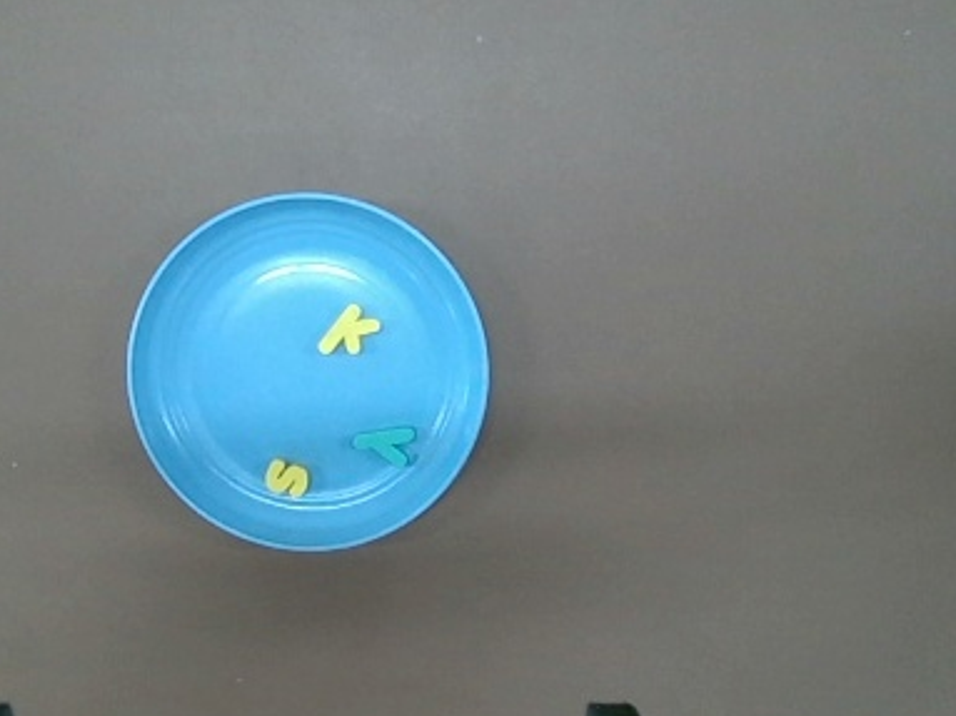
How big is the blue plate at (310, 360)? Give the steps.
Real size ≈ 19.7 cm
Edge pixels: (128, 372), (487, 372)
Size in the image = 487 − 128 = 359 px
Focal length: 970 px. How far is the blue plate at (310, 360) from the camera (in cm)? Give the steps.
Distance from the camera = focal length × real size ÷ size in the image = 970 × 19.7 ÷ 359 = 53.2 cm
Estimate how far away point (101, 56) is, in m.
0.530
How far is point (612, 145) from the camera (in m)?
0.530
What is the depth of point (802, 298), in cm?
53.8
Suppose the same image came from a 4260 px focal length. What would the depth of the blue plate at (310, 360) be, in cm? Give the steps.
Distance from the camera = focal length × real size ÷ size in the image = 4260 × 19.7 ÷ 359 = 233.8 cm
